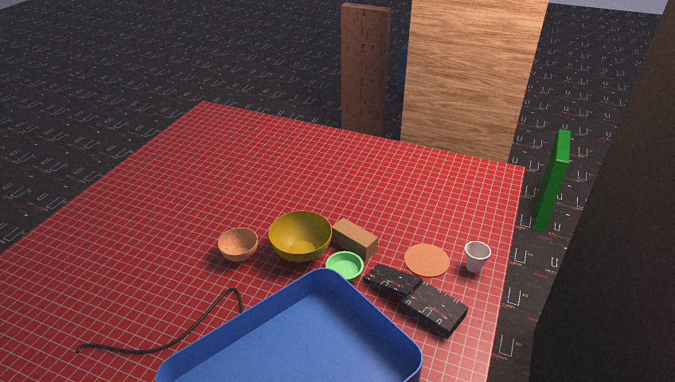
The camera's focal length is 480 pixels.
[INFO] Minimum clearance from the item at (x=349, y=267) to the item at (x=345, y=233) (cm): 1.2
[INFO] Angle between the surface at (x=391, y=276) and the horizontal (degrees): 16
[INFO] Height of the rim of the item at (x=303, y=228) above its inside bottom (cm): 6.0
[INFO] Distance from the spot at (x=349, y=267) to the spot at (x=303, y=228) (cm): 15.1
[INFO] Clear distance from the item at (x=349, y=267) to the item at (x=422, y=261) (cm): 9.7
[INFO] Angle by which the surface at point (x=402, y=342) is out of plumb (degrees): 0
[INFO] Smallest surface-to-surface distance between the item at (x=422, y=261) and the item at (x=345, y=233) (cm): 6.2
